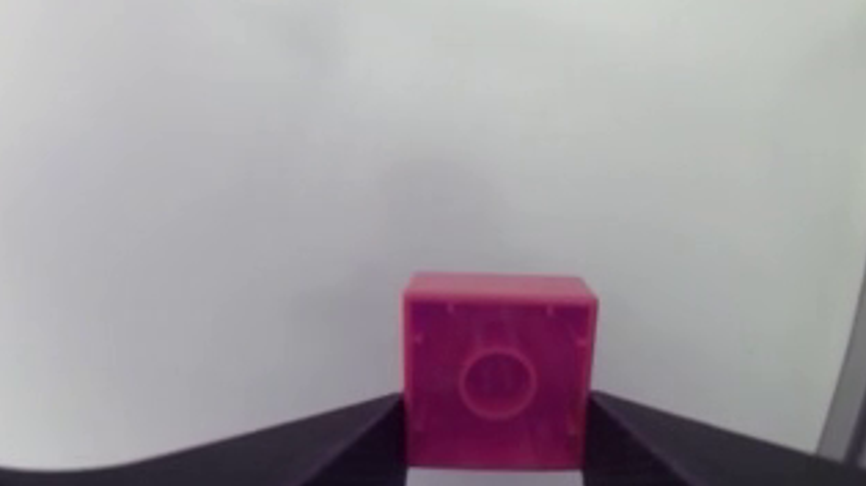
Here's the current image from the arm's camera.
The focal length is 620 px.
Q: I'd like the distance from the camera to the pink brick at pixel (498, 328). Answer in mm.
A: 100 mm
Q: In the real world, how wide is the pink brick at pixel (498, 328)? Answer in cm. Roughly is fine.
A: 3 cm
